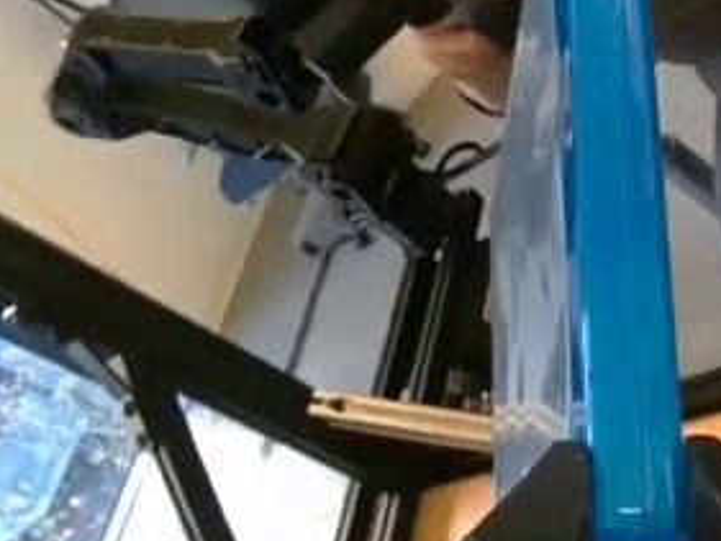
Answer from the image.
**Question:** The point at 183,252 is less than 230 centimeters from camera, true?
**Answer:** no

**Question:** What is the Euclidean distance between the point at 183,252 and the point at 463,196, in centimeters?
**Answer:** 263

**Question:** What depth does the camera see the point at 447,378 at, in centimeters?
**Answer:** 66

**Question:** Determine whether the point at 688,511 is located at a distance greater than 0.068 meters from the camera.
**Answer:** yes

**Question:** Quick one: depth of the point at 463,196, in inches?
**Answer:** 30

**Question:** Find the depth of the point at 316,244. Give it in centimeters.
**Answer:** 309

